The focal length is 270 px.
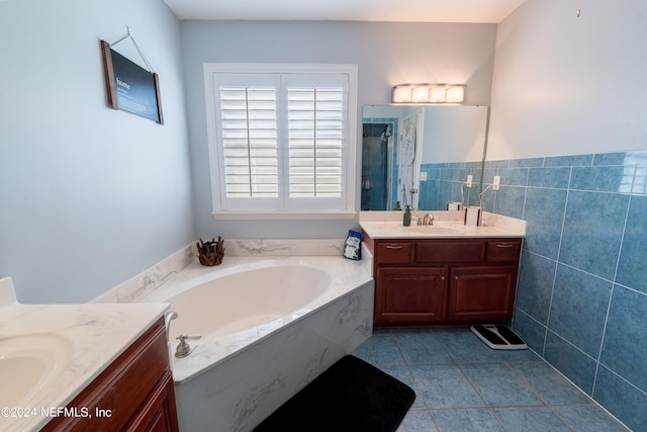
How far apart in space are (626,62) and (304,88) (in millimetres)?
1986

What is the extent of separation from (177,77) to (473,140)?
2624 millimetres

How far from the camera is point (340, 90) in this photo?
2322 millimetres

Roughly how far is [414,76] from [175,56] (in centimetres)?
201

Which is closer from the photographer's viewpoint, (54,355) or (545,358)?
(54,355)

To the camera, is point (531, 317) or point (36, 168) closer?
point (36, 168)

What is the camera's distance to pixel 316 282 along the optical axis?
223 cm

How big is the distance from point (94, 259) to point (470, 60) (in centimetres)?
309

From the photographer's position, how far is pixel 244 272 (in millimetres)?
2230

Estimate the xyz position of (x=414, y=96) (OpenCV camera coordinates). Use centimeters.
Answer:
(80, -104, 232)

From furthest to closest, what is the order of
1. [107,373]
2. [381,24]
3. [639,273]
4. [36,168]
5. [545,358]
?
[381,24], [545,358], [639,273], [36,168], [107,373]

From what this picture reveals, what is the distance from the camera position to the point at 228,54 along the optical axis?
7.40 ft

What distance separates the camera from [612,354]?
1418 mm

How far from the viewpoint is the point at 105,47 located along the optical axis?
1390 mm

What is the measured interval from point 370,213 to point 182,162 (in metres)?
1.71

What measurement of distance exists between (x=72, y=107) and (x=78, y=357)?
114cm

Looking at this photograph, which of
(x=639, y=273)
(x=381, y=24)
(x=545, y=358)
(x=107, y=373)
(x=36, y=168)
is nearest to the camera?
(x=107, y=373)

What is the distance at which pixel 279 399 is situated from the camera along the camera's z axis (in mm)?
1502

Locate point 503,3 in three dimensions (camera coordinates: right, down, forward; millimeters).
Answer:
(1367, -1608, 2008)

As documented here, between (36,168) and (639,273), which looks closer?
(36,168)

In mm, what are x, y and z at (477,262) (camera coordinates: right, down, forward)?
(1210, 365, 2080)

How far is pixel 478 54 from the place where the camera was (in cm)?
233

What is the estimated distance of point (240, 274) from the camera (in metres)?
2.22
